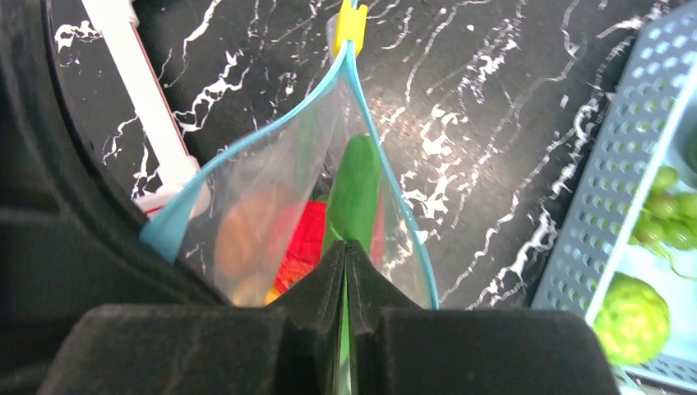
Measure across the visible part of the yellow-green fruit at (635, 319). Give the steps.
Real size ~ 6.4 cm
Edges: (616, 363), (651, 286)
Size in pixels = sqrt((651 - 616)**2 + (363 - 286)**2) = 85 px
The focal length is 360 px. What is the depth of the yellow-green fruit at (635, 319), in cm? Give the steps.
Distance = focal length * real size / size in pixels = 360 * 6.4 / 85 = 27.1 cm
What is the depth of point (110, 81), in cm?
31.9
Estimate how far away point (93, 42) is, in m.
0.31
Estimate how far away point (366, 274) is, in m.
0.10
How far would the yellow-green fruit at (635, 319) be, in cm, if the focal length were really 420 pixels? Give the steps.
Distance = focal length * real size / size in pixels = 420 * 6.4 / 85 = 31.6 cm
